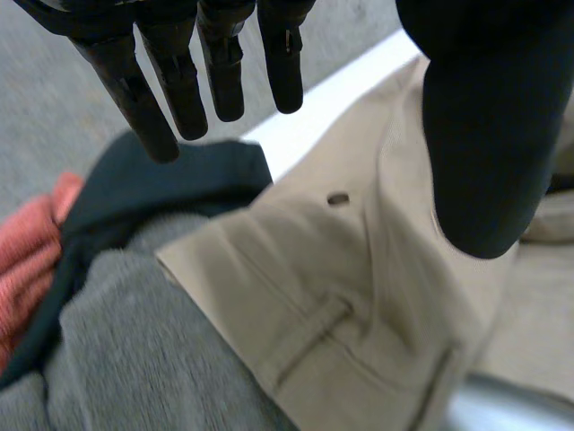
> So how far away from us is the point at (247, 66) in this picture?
About 61.8 centimeters.
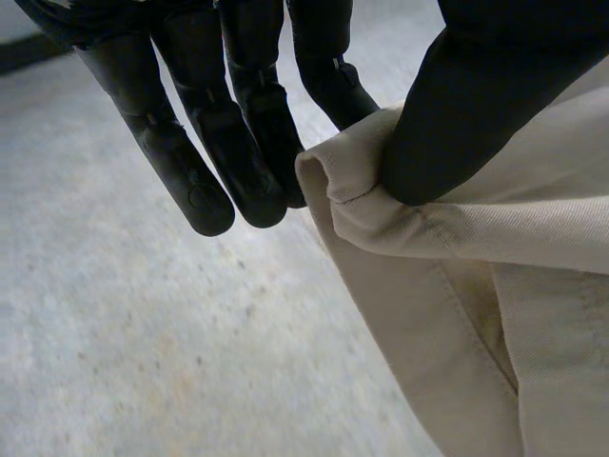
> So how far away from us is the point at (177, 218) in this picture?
About 73.3 centimeters.
